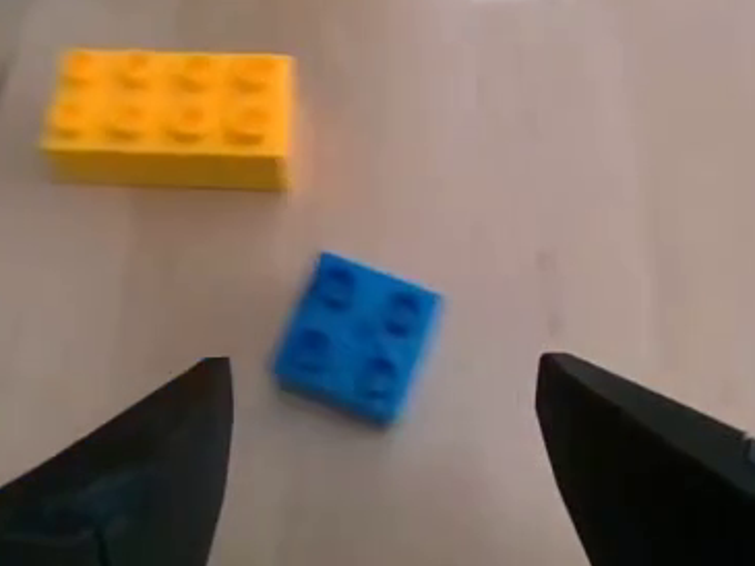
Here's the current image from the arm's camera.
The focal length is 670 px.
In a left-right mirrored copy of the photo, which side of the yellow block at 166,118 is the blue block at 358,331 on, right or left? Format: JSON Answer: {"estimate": "left"}
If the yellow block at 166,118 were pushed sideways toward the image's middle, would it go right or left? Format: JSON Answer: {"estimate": "right"}
